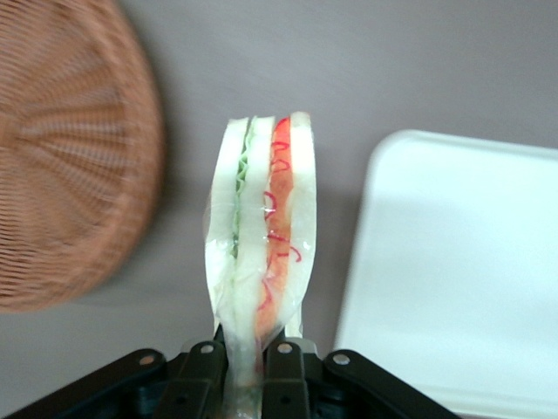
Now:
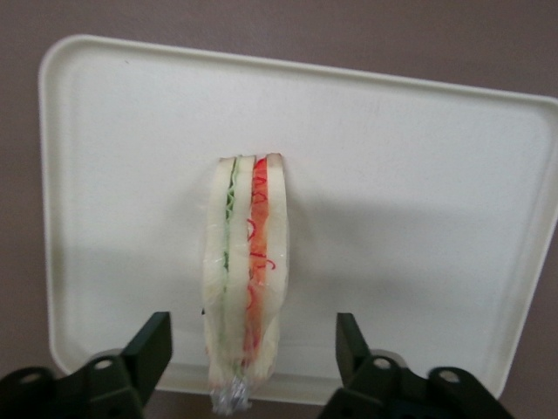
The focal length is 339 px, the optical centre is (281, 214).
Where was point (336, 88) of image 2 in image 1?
out of view
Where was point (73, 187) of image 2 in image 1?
[366, 244]
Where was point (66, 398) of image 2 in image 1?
on the gripper
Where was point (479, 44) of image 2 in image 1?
out of view
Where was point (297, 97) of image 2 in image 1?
out of view
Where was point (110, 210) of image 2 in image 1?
[393, 263]
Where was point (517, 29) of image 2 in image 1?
out of view
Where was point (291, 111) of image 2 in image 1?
out of view
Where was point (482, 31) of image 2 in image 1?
out of view
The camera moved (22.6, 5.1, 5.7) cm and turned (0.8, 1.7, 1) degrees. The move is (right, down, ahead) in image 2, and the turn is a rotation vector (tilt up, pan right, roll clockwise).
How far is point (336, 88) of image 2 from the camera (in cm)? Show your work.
In image 1: out of view, so can't triangulate
Depth by eye ≈ 24.0 cm
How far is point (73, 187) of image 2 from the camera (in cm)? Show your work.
In image 1: (366, 244)
Lens distortion: small
Corrected for the turn = (366, 244) rotated by (-0.8, -1.7, -1) degrees = (356, 247)
Parallax in x = 356 - 73 = 283 px
Pixels from centre = 356 - 281 = 75 px
Depth = (focal length * move right - pixels from centre * move ahead) / parallax = (339 * 22.6 - 75 * 5.7) / 283 = (7661.4 - 427.5) / 283 = 7233.9 / 283 = 25.6 cm
